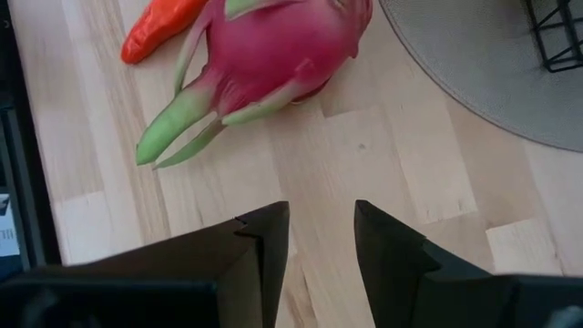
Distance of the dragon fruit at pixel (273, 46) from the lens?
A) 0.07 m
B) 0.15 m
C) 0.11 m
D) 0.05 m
B) 0.15 m
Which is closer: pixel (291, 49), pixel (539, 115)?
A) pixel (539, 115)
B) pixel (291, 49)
B) pixel (291, 49)
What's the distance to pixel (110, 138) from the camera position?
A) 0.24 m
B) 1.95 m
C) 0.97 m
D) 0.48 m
A) 0.24 m
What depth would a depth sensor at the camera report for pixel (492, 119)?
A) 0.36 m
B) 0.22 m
B) 0.22 m
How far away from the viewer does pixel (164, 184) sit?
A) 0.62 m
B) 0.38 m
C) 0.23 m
C) 0.23 m
